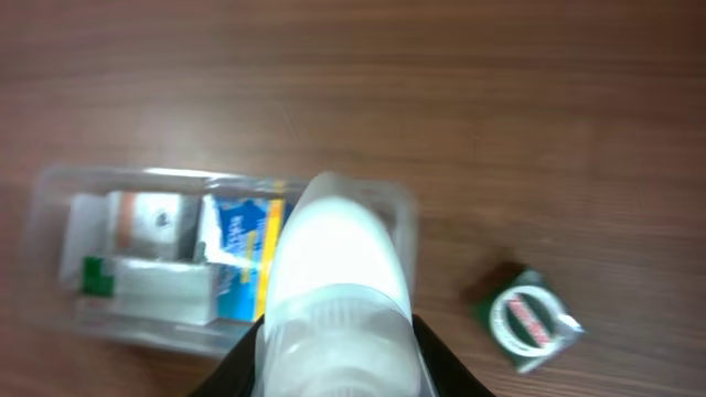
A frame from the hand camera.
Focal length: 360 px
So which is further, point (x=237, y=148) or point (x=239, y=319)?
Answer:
point (x=237, y=148)
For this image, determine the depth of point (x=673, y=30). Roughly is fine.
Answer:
13 in
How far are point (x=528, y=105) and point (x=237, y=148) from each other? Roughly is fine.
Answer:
12 in
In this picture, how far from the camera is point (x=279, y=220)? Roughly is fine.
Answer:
13 in
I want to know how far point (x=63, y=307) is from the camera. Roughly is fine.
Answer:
15 in
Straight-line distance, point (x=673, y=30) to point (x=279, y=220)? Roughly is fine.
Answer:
16 in
